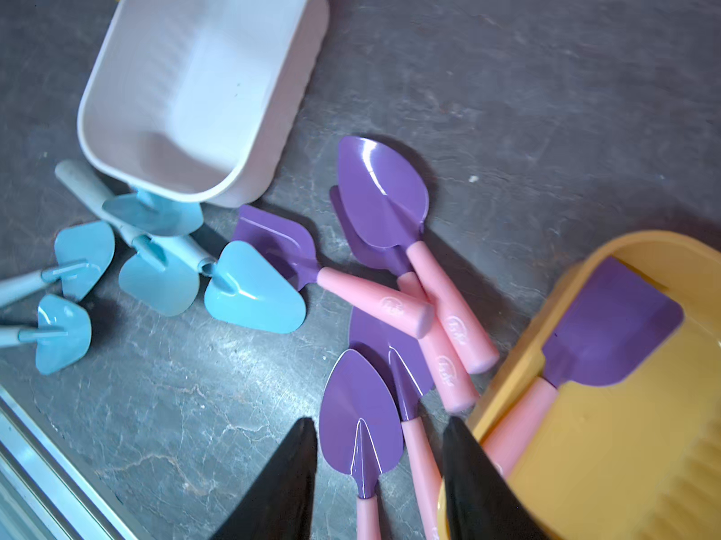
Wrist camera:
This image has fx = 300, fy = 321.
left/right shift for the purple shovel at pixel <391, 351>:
1.3 centimeters right
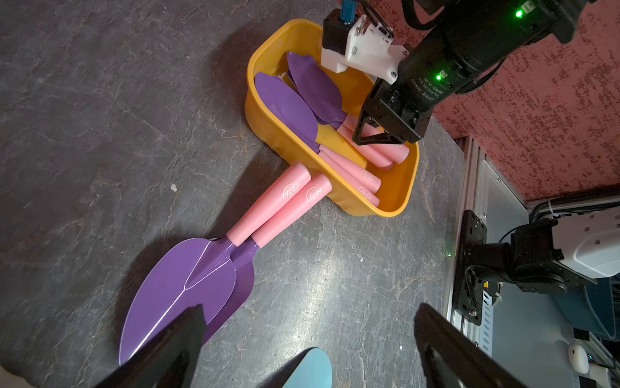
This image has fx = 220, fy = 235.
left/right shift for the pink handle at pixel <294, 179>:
1.4 centimeters left
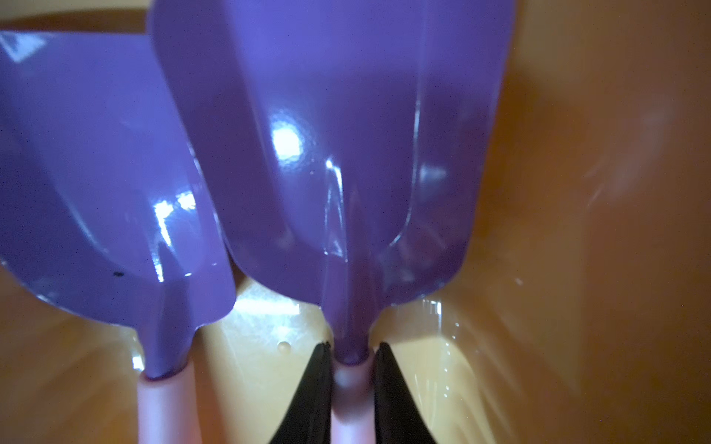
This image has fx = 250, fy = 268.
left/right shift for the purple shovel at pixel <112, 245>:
8.4 centimeters left
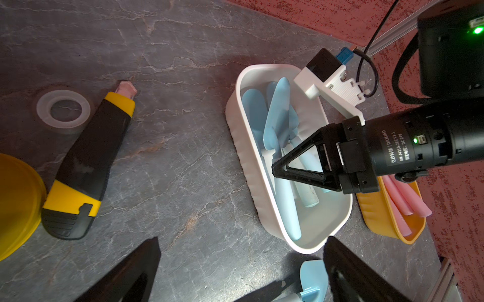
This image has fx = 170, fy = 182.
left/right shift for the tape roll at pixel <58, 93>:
18.7 centimeters left
